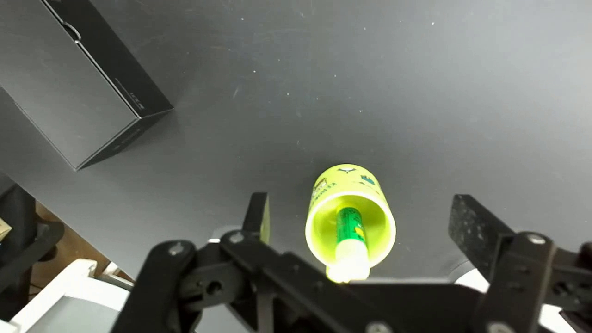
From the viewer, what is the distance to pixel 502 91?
0.367 meters

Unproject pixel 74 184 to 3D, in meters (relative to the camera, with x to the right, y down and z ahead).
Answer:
(-0.299, 0.022, 0.455)

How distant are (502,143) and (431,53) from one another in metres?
0.131

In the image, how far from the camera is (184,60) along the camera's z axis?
39.1 cm

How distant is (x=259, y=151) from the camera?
415 mm

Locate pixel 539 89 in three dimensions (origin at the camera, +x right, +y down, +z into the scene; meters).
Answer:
(0.258, -0.085, 0.363)

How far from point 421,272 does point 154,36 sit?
1.429 feet

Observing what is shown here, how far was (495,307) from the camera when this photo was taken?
76mm

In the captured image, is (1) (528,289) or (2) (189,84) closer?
(1) (528,289)

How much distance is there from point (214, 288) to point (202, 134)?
32.5cm

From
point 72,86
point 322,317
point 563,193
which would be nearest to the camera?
point 322,317

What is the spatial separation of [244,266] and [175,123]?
0.352 metres

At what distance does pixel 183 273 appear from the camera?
0.322ft

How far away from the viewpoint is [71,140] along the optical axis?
1.149ft

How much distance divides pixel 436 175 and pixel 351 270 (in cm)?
17.4

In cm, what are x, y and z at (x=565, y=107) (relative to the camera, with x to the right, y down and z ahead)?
(28.9, -6.5, 36.6)

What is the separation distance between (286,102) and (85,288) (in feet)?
2.499

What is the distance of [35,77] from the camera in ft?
1.093

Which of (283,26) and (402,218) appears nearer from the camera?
(283,26)

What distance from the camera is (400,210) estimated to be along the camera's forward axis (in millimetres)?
420

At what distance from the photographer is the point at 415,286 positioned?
0.096 metres

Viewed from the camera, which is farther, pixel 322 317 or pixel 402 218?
pixel 402 218

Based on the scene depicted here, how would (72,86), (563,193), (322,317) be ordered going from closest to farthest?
1. (322,317)
2. (72,86)
3. (563,193)
